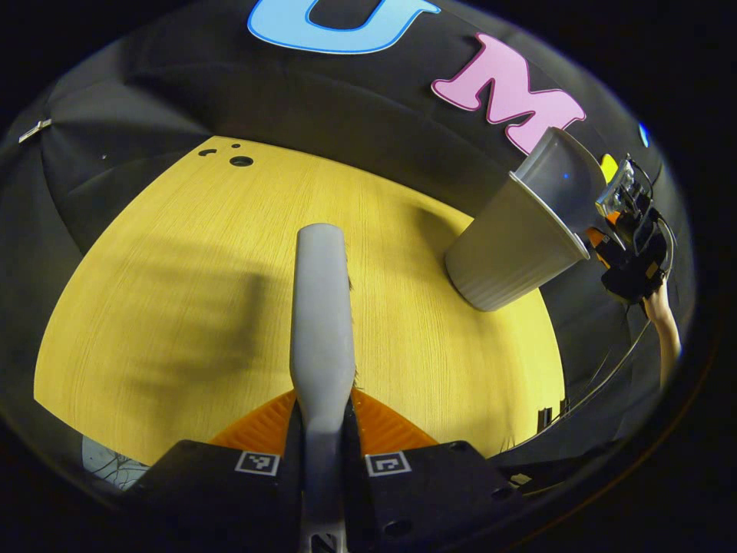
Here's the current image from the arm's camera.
Input: Which one is less deep in the scene, the small broom near (319,307) or the garbage bin near (510,246)?
Output: the small broom
Input: Judging from the image, how far is the small broom near (319,307) from the point at (464,256)? (Unit: meters)
Output: 0.385 meters
Input: Tell me the distance from the camera to the point at (442,240). (Unit: meters)
Output: 0.562 meters
